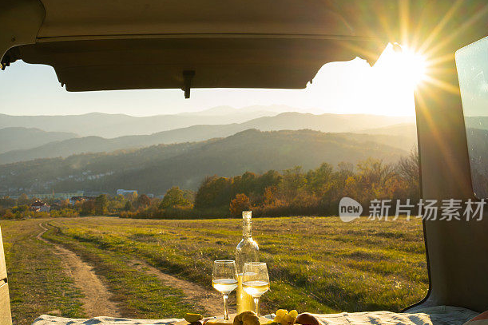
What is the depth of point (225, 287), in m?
1.44
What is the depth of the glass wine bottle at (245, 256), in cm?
152.1
